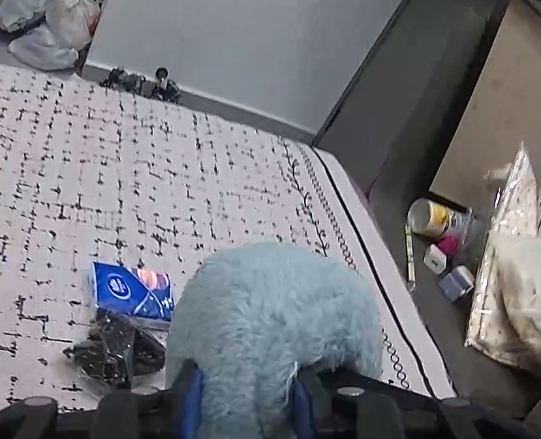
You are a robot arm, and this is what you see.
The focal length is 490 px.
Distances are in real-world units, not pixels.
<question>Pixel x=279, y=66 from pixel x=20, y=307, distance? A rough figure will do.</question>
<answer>about 58 inches</answer>
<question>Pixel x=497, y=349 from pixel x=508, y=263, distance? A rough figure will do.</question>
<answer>about 5 inches</answer>
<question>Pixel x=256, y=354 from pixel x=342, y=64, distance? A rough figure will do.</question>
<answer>about 67 inches</answer>
